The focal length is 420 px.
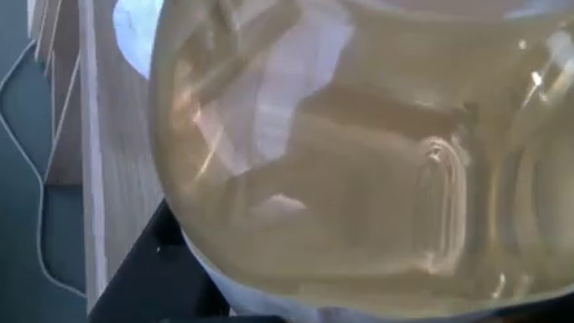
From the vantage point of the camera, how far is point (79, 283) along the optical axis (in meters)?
0.847

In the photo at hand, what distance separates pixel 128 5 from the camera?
36.2 cm

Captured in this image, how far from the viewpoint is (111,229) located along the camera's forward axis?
322mm

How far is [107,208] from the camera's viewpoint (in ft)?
1.079

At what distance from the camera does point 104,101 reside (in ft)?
1.175
